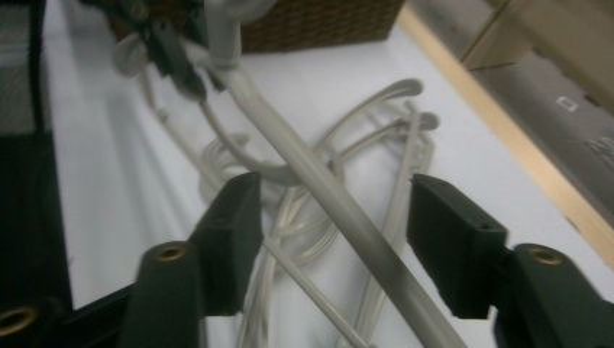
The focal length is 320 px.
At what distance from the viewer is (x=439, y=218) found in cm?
8.3

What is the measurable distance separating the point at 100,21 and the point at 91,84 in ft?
0.337

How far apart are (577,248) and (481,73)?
5.611ft

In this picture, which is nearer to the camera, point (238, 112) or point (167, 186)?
point (167, 186)

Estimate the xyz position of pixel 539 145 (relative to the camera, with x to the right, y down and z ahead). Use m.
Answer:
(1.149, -0.139, 1.541)

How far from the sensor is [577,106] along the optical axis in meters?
1.830

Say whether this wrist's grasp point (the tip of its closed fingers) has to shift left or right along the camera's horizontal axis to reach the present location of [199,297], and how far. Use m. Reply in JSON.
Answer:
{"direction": "left", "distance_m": 0.028}

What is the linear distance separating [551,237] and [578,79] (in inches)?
53.48

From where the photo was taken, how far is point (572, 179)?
57.62 inches

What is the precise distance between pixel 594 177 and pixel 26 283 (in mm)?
2043

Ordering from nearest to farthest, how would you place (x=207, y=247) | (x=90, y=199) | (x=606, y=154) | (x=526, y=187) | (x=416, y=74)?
(x=207, y=247), (x=90, y=199), (x=526, y=187), (x=416, y=74), (x=606, y=154)

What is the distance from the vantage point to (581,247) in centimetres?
36.0

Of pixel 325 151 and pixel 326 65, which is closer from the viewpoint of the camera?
pixel 325 151

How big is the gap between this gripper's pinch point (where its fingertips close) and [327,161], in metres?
0.224

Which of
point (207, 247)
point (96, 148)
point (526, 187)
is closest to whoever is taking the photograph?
point (207, 247)

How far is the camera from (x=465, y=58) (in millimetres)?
1681

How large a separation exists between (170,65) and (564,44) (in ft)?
5.562

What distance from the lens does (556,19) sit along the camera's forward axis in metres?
1.303

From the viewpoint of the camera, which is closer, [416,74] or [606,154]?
[416,74]

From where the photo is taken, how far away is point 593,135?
1.706 metres

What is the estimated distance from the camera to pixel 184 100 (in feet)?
1.087

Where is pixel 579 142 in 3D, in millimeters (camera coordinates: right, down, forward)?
(1436, -164, 1640)

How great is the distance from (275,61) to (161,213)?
0.239 meters

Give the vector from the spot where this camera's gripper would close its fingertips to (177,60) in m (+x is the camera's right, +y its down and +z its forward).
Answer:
(-0.072, -0.063, 0.042)

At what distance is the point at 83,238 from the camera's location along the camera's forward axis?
23.7 cm

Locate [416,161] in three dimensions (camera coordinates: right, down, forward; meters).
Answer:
(0.118, -0.013, 0.337)

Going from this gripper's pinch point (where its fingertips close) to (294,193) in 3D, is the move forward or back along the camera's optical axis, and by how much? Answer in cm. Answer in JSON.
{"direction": "forward", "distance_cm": 17.2}
